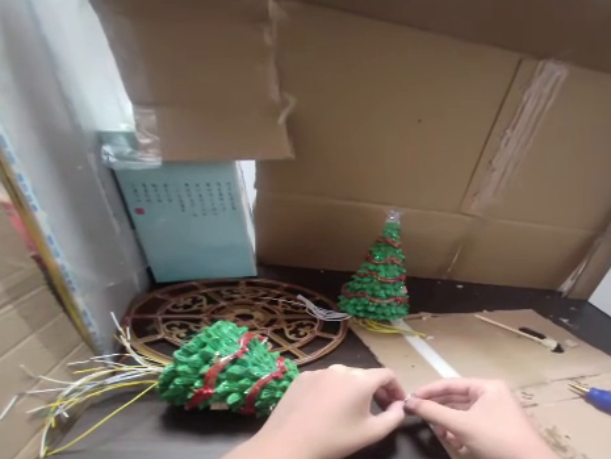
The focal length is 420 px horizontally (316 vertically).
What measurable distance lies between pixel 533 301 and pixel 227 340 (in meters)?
0.599

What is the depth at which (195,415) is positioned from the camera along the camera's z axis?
35.8cm

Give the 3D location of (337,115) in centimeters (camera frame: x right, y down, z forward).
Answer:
(4.8, -19.2, 61.3)

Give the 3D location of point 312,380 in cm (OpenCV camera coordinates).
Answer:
(0.3, 15.5, 30.7)

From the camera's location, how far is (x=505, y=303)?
2.279 ft

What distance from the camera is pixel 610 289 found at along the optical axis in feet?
2.205

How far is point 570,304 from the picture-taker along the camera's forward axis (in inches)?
27.88

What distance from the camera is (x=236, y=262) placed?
659 mm

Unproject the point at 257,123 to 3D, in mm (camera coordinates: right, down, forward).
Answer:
(-50, -159, 571)

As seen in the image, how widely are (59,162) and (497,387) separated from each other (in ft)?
1.542

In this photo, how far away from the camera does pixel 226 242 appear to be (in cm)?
64.6

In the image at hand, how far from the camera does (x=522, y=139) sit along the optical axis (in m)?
0.612

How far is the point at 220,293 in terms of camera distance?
61.0 cm

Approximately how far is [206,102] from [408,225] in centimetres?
35.3

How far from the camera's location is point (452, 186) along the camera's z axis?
2.129 ft

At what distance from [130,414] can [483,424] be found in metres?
0.299
